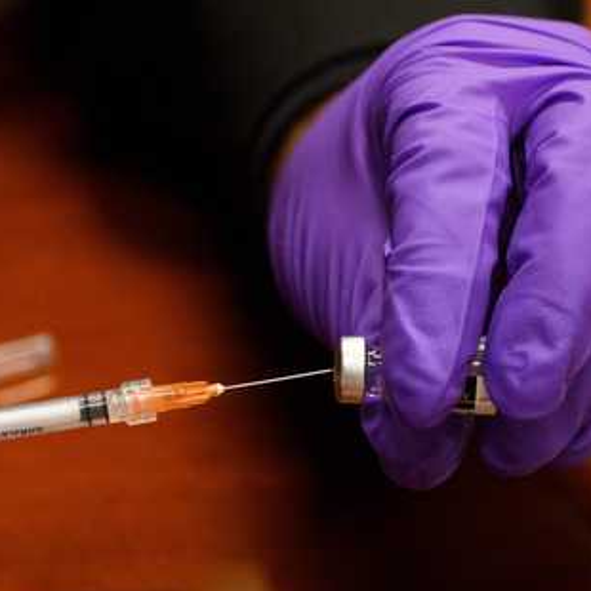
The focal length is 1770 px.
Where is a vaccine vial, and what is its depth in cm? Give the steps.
Location: (370, 378)
Endpoints: (336, 366), (489, 393)
Size in pixels = sqrt((489 - 336)**2 + (393 - 366)**2) = 155 px
Actual size ~ 3.4 cm
Depth = focal length * actual size / size in pixels = 1770 * 3.4 / 155 = 38.8 cm
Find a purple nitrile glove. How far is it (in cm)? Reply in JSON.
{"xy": [448, 218], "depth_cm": 37.9}
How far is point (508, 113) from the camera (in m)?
0.401
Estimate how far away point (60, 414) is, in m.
0.399
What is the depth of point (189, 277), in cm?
49.6
